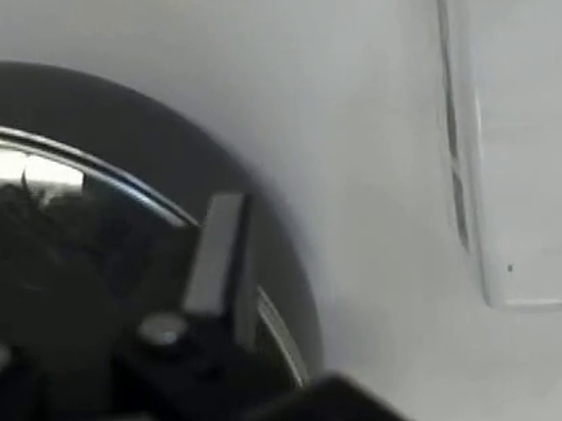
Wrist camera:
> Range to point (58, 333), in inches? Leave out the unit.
16.0
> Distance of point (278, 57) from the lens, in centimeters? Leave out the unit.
39.6
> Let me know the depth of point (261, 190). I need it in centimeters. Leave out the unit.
41.8
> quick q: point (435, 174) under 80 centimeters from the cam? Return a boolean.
True
